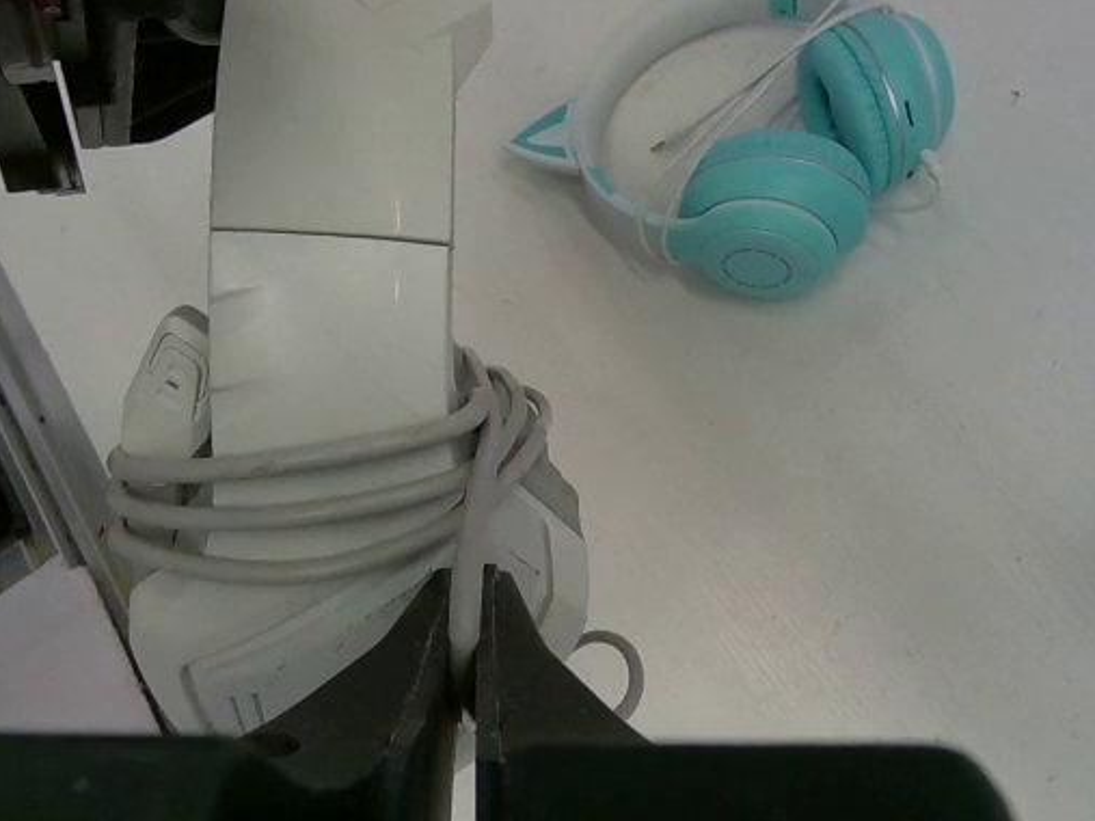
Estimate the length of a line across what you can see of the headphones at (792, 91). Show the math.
Real size ≈ 15.4 cm
Endpoints: (644, 246), (877, 5)
Size in the image = √((877 - 644)² + (246 - 5)²) = 335 px
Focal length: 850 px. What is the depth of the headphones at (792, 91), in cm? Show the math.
Depth = focal length · real size / size in the image = 850 · 15.4 / 335 = 39.1 cm
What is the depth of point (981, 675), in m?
0.39
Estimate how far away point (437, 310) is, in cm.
14.6
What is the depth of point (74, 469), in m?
0.50
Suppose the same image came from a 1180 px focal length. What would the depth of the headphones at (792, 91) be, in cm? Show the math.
Depth = focal length · real size / size in the image = 1180 · 15.4 / 335 = 54.2 cm
